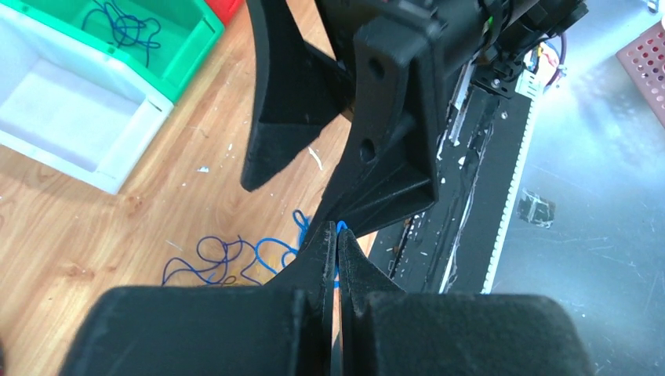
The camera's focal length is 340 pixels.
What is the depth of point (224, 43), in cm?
44.9
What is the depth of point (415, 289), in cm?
42.1
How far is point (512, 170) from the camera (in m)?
0.488
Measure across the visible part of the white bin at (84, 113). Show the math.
Real size ≈ 12.1 cm
Edges: (36, 159), (90, 47)
Apparent size = √((90 - 36)² + (159 - 47)²) = 124 px
